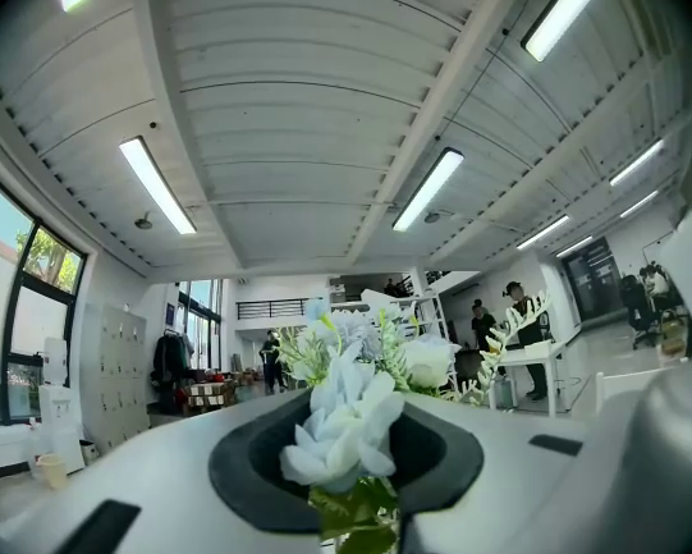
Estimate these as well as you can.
range to pixel <500, 274> - 443 centimeters
pixel <357, 245> depth value - 306 centimeters
greater camera distance (pixel <436, 328>, pixel <206, 195>) - pixel <436, 328>
pixel <168, 337> depth - 265 centimeters
range to pixel <186, 361> - 276 centimeters
viewer distance to pixel <242, 261> - 288 centimeters
pixel <242, 261>–pixel <206, 195> distance - 146 centimeters
